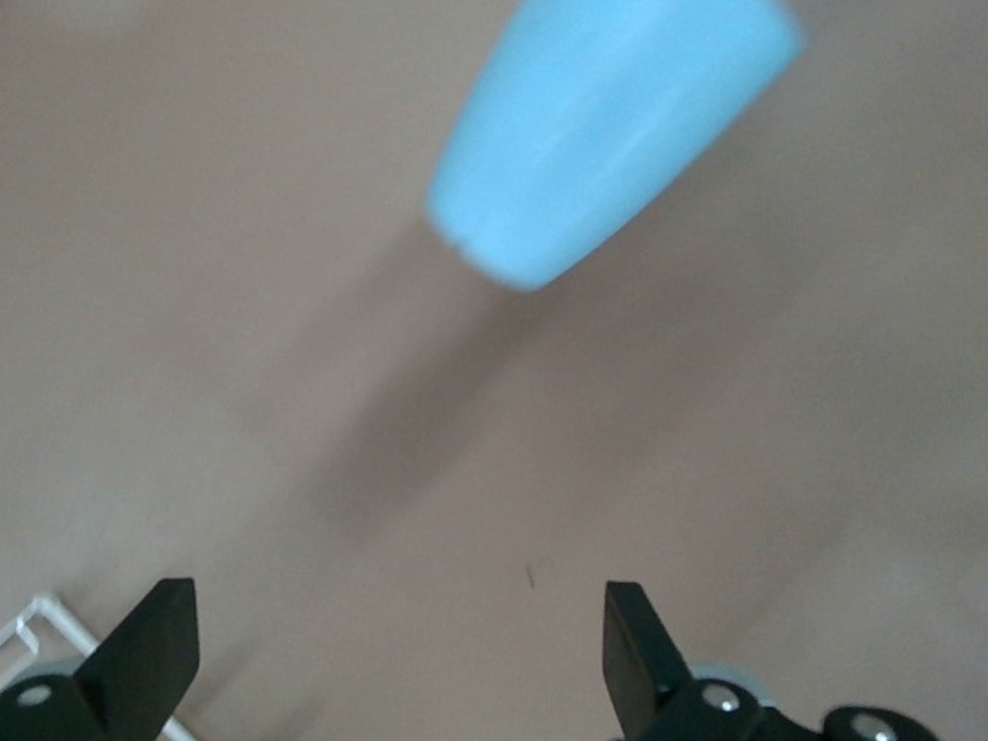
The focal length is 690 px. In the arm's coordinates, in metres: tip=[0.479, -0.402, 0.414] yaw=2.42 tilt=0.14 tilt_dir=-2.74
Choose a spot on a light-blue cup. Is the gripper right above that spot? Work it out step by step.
Light-blue cup: pixel (641, 43)
Where the gripper would land: (403, 455)
Gap right in the image ≈ 0.095 m
Gap up in the image ≈ 0.186 m
Image right, in the arm's axes = (cos(yaw), sin(yaw)) = (cos(2.42), sin(2.42)) = (-0.751, 0.661)
Image up, in the arm's axes = (-sin(yaw), cos(yaw)) = (-0.661, -0.751)
Move = gap right × image right + gap up × image up = 0.095 × (-0.751, 0.661) + 0.186 × (-0.661, -0.751) = (-0.194, -0.077) m
New position = tip + move = (0.479, -0.402) + (-0.194, -0.077) = (0.285, -0.479) m
Distance to move = √((-0.194)² + (-0.077)²) = 0.209 m
Lined up (within 0.02 m)? 0.209 ≥ 0.02, so no
